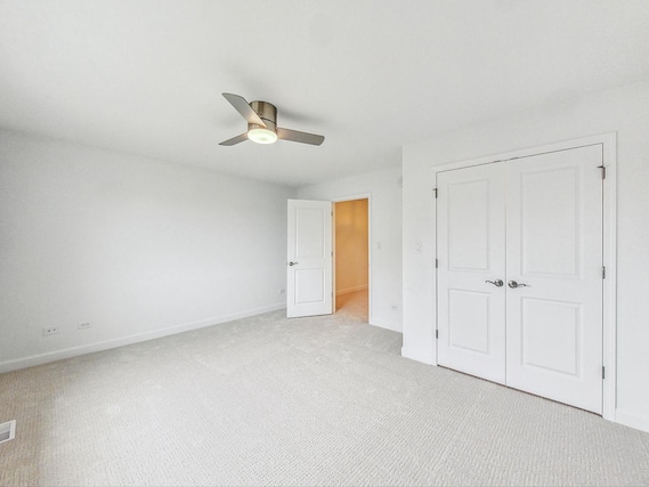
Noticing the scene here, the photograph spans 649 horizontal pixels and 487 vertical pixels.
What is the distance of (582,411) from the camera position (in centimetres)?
198

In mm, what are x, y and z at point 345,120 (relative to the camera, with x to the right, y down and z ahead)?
(193, -1131, 2446)

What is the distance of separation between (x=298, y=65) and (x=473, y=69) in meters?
1.12

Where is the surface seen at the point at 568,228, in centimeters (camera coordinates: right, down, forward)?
(189, -11, 203)

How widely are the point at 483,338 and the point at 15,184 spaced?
4890 mm

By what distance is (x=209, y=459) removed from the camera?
161 cm

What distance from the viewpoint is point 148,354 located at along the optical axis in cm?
313

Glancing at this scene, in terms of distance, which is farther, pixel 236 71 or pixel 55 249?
pixel 55 249

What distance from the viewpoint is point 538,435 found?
1752 mm

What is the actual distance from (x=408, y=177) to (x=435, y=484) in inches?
100

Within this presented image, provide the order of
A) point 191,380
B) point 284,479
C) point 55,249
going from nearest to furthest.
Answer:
point 284,479 → point 191,380 → point 55,249

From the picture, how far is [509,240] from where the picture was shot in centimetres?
230

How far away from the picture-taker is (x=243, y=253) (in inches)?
183

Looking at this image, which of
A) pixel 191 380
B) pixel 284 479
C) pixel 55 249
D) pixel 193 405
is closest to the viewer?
pixel 284 479

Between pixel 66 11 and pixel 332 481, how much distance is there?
8.98 feet

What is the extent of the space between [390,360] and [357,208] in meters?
4.57

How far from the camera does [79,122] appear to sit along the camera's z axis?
8.31ft

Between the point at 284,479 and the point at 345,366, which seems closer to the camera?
the point at 284,479

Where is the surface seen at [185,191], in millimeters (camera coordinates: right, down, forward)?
(-2031, -769, 3942)

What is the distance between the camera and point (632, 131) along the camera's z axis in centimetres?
181

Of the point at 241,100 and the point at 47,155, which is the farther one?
the point at 47,155

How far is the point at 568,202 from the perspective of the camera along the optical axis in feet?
6.66

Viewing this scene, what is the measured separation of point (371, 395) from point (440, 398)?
1.87 ft
